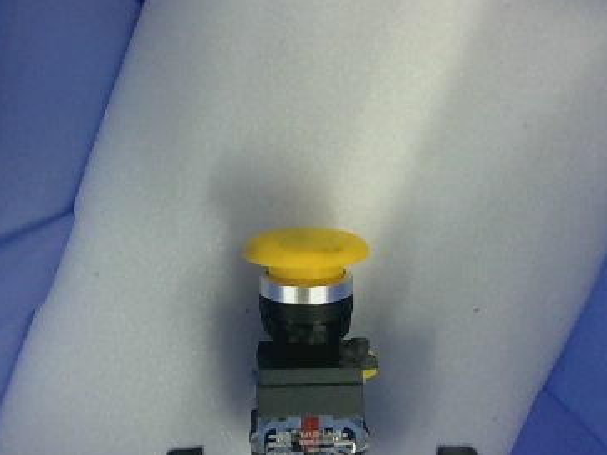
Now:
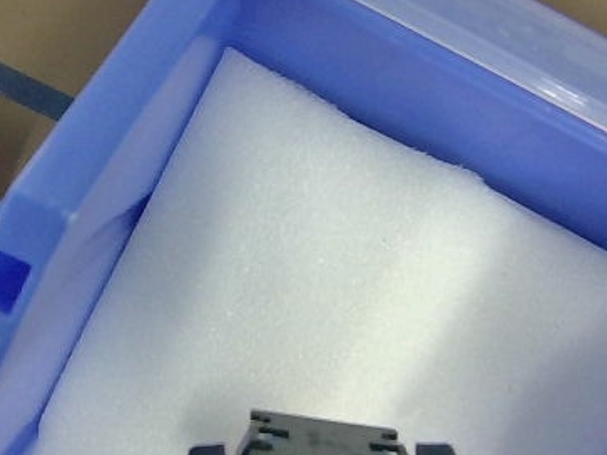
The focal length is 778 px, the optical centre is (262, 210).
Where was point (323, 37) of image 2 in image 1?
out of view
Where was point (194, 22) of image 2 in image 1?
out of view
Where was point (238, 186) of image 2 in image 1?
out of view
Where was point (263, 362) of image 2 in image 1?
[282, 122]
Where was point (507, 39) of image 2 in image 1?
out of view
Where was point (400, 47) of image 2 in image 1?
out of view
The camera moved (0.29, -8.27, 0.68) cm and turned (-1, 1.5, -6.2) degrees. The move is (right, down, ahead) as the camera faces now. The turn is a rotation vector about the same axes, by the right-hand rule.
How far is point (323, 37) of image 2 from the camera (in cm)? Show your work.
Match in image 1: out of view, so can't triangulate
Estimated depth ≈ 21.5 cm
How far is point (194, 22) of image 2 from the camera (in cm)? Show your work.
Match in image 1: out of view, so can't triangulate
Estimated depth ≈ 16.9 cm
